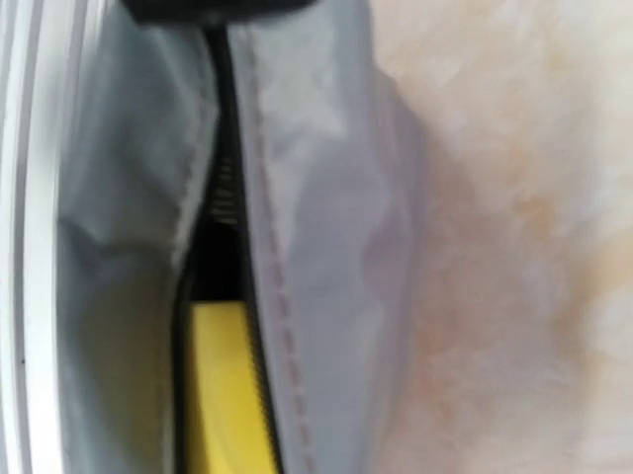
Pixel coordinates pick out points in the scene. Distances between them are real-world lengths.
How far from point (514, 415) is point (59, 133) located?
8.73 inches

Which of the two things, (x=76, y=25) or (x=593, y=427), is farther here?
(x=76, y=25)

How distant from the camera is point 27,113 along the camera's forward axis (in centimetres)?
22.1

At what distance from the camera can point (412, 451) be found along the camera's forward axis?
172 millimetres

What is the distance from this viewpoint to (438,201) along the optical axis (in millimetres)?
168

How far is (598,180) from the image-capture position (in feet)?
0.50

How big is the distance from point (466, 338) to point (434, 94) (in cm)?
8.4

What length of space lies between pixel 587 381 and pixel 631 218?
56mm

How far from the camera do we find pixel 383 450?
0.575ft

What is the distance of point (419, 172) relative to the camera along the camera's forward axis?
16.9cm

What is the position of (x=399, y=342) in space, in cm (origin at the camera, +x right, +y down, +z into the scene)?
(3.0, 3.6, 17.2)

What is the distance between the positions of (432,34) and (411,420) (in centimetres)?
13.6

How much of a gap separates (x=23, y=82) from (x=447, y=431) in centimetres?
24.4

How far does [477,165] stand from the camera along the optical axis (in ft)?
0.54

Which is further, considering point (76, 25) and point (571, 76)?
point (76, 25)

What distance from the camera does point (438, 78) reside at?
0.545ft

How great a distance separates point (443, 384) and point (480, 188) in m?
0.07

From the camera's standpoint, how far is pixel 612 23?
14.8 cm

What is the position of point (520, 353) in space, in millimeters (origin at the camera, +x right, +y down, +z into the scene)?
(71, 39, 161)

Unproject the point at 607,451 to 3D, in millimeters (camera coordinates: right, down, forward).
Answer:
(103, 74, 152)

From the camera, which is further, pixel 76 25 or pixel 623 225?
pixel 76 25
